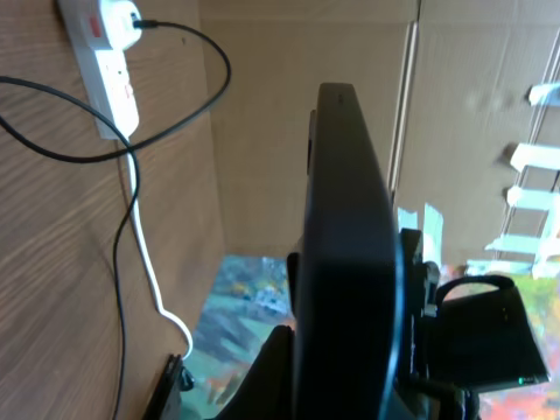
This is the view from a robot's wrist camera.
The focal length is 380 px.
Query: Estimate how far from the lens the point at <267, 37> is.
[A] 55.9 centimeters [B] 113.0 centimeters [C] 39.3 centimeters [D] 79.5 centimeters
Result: D
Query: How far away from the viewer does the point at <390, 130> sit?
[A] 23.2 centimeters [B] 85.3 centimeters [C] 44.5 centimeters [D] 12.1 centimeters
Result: B
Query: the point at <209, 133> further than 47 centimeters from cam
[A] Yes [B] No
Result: A
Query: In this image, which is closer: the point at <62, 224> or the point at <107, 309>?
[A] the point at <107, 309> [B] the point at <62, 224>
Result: B
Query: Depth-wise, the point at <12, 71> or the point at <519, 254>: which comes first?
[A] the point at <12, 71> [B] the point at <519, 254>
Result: A
